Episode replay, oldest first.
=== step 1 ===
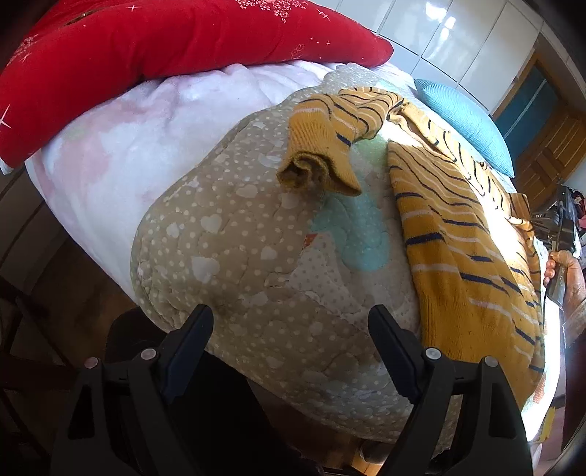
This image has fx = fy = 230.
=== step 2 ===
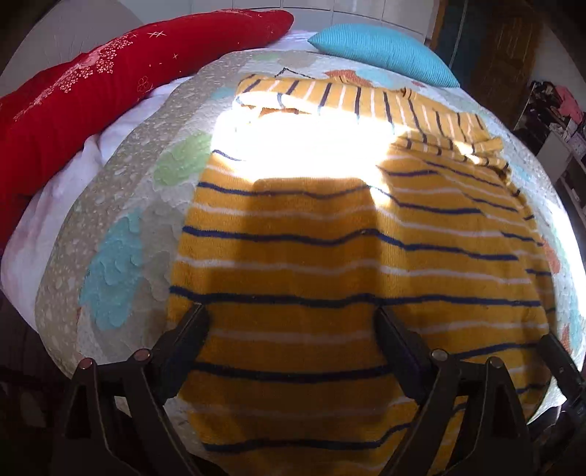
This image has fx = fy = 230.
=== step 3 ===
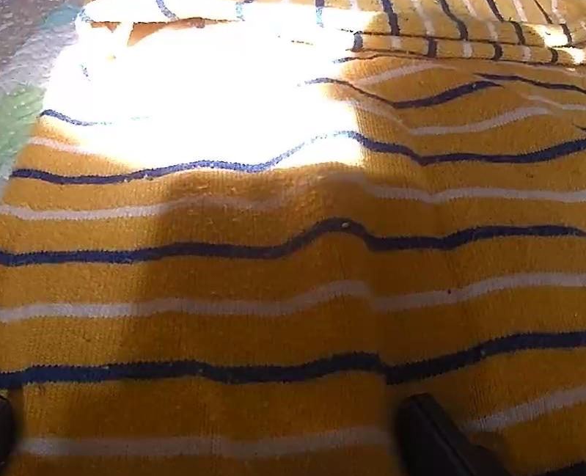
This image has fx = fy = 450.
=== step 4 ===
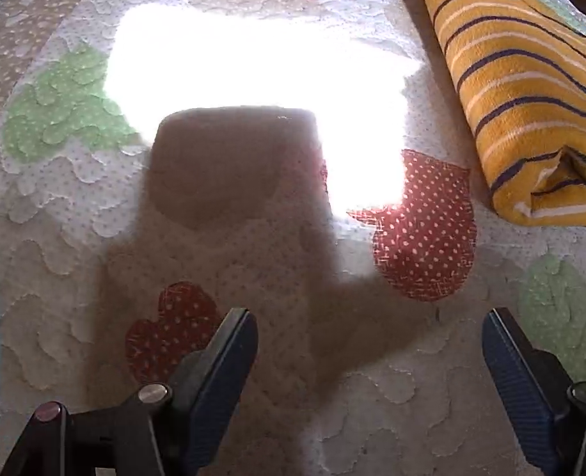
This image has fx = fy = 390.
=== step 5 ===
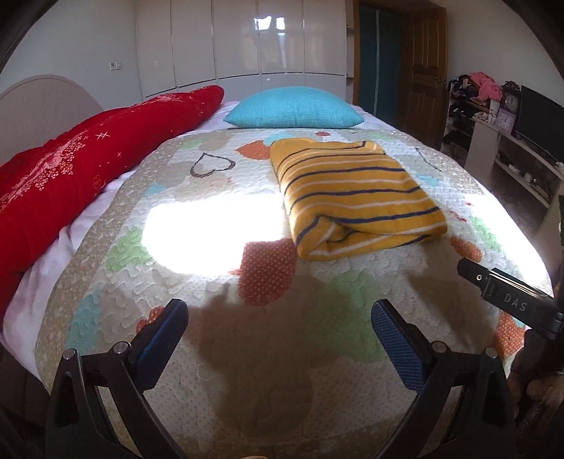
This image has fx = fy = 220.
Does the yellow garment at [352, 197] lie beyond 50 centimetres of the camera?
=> Nope
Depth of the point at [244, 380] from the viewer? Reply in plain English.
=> That's 13.9 centimetres.
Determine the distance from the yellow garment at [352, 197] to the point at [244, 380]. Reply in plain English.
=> Best guess: 21.8 centimetres.
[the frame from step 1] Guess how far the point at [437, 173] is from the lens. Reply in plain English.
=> The depth is 24.5 centimetres.
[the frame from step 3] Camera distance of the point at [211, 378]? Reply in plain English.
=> That's 10.1 centimetres.
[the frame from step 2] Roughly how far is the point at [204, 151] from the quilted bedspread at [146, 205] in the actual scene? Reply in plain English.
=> Best guess: 8.2 centimetres.
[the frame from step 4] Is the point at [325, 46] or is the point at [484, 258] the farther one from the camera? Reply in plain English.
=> Probably the point at [325, 46].
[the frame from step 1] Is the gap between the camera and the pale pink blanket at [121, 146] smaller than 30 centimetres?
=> Yep
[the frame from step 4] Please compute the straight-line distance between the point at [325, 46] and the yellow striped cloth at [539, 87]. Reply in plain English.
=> About 14.8 centimetres, straight-line.
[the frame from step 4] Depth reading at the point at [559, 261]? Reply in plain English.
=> Maybe 19.7 centimetres.
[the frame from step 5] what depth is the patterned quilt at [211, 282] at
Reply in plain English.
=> I'd estimate 21.3 centimetres.
